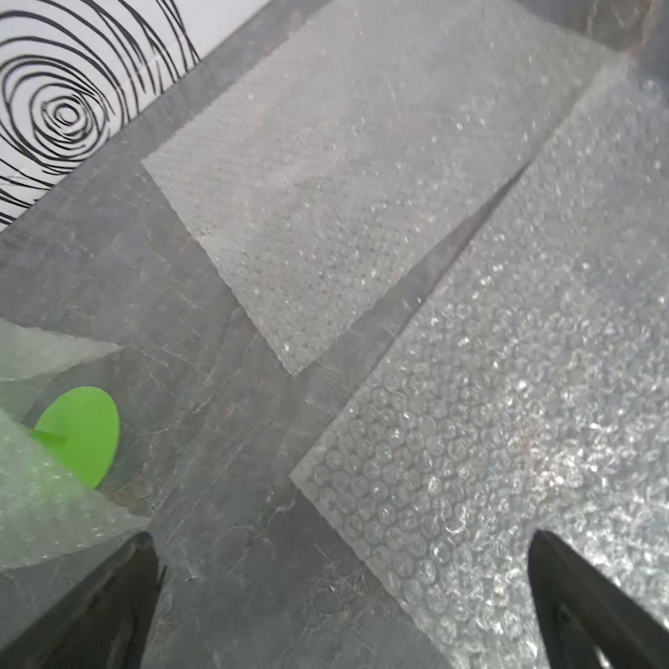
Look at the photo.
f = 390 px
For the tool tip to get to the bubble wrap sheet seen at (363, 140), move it 2 centimeters right, 7 centimeters up and 26 centimeters forward.
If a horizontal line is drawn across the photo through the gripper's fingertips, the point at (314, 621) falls below it.
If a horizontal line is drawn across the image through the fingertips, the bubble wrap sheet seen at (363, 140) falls above it.
